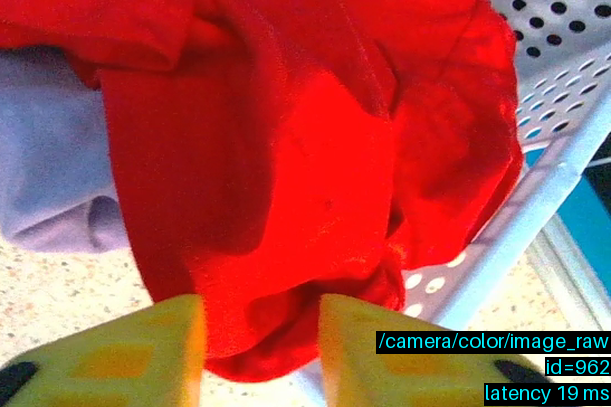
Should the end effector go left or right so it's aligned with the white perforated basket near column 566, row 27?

right

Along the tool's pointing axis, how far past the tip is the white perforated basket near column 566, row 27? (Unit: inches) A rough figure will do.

7

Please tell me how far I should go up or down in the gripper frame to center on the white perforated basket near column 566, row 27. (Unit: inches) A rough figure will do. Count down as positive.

-1

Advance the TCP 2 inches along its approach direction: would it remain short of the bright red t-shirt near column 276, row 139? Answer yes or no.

no

